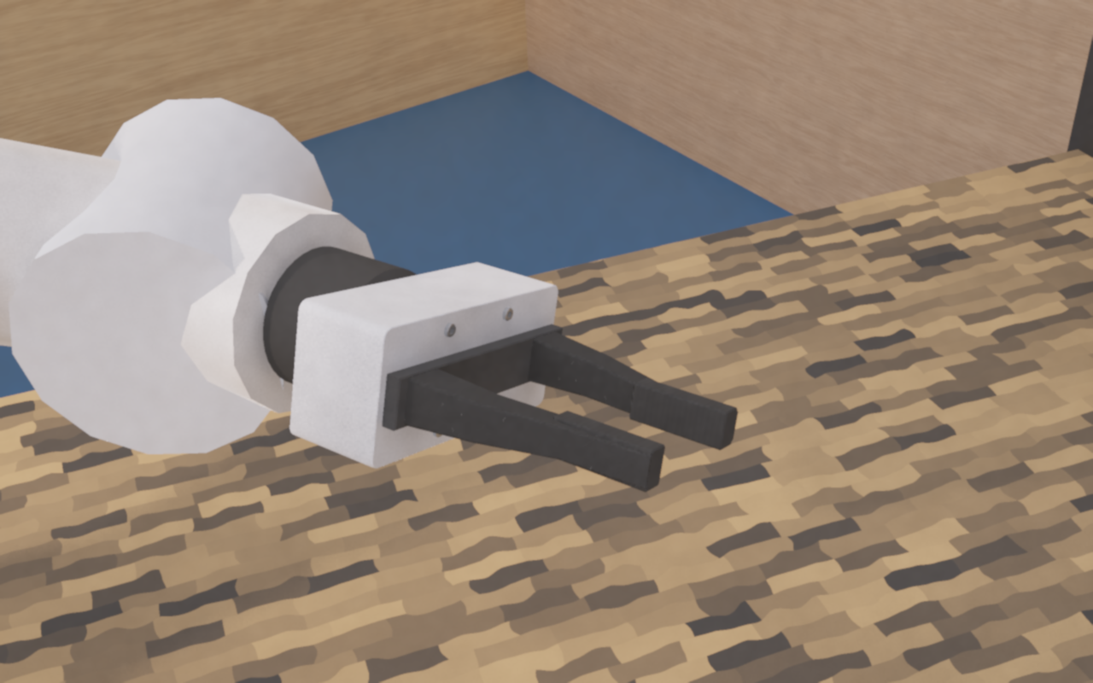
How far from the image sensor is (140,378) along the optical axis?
0.487 meters

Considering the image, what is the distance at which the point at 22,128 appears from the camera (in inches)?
108.39

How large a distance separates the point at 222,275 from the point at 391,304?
72 mm

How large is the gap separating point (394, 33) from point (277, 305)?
284.3 cm

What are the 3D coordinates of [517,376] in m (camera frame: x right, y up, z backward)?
(-0.011, -0.013, -0.465)

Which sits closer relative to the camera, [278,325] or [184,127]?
[278,325]

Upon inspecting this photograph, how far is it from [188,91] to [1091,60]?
2.311 meters

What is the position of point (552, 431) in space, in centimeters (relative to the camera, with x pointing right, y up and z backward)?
(0.2, -2.8, -39.4)

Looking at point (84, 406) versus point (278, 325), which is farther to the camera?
point (84, 406)

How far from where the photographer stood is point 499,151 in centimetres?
308.9

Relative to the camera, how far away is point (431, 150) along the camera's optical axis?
3106 mm

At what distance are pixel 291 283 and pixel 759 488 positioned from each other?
37.2 cm

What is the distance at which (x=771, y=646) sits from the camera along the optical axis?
0.647 metres

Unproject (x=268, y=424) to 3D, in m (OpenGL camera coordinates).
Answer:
(-0.177, -0.053, -0.810)

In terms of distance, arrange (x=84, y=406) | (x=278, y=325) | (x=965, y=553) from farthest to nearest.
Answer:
(x=965, y=553) > (x=84, y=406) > (x=278, y=325)

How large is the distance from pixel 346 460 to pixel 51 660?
0.664 feet

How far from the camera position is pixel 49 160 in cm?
48.2

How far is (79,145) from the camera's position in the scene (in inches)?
112.01

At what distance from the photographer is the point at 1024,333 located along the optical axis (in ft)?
2.832

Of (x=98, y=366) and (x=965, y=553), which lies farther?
(x=965, y=553)

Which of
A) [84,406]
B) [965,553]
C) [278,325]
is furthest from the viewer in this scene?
[965,553]

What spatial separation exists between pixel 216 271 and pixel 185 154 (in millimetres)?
67

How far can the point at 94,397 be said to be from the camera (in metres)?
0.493
